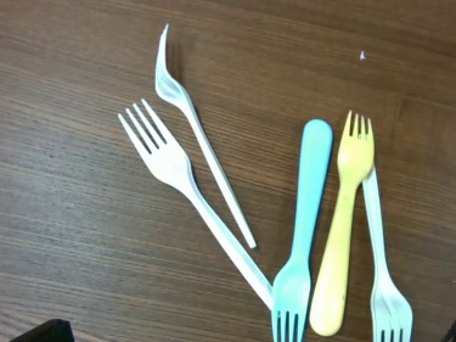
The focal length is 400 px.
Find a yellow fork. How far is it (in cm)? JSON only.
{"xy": [356, 144], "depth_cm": 28.3}
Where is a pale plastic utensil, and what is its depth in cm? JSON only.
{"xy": [292, 281], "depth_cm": 26.1}
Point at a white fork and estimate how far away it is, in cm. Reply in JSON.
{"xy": [392, 312], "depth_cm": 26.2}
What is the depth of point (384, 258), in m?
0.272
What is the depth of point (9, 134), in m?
0.267
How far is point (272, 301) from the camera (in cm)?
25.9
